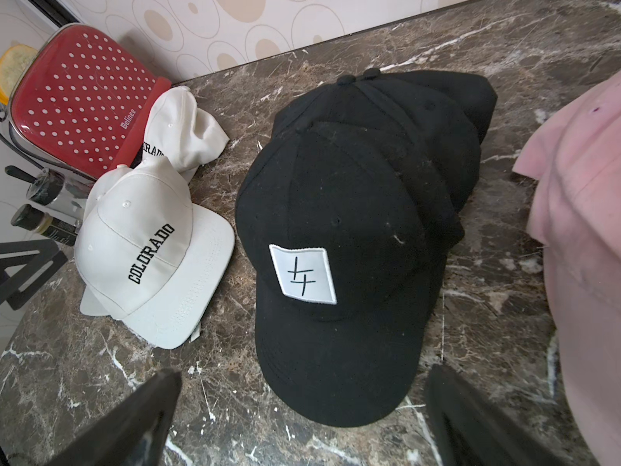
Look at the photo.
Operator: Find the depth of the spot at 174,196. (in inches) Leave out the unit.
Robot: 14.0
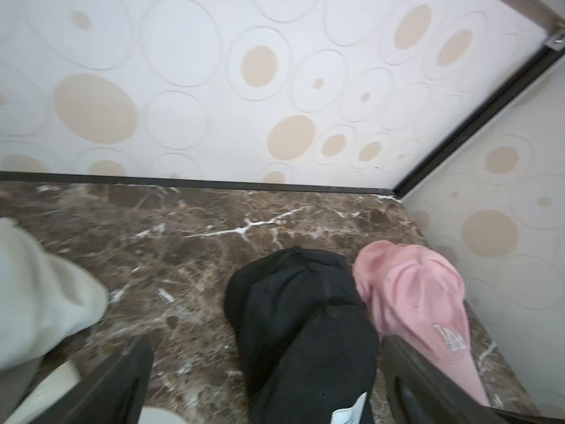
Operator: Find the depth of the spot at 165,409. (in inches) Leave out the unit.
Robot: 10.1
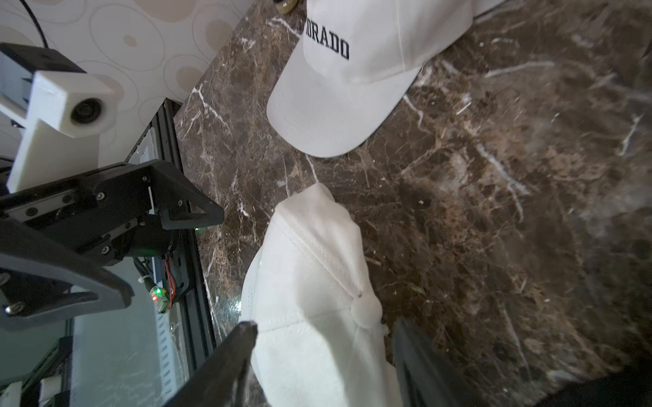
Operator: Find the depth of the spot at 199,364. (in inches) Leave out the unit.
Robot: 11.8
